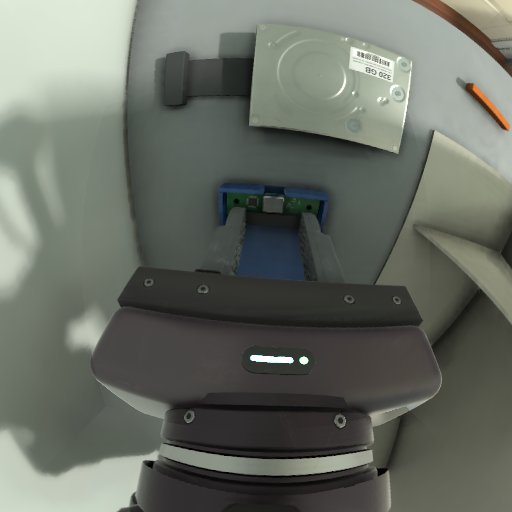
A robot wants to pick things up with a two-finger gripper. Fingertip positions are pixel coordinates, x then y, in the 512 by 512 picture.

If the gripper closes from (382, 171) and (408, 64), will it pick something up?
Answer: No

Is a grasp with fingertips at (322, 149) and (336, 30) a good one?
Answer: Yes

